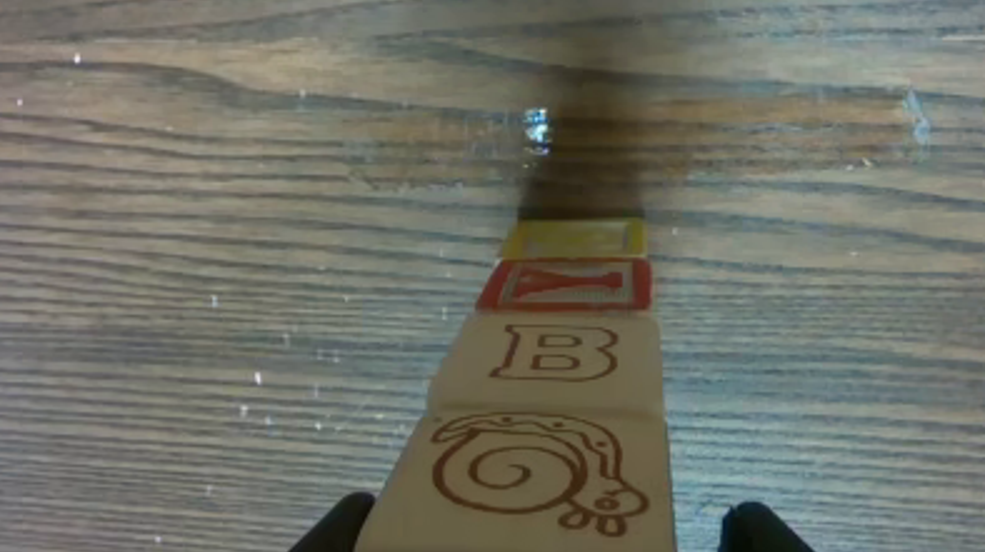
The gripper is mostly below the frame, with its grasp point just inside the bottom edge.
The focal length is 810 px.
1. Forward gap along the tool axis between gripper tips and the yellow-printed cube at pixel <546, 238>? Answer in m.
0.089 m.
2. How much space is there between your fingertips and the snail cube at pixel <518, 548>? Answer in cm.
2.1 cm.
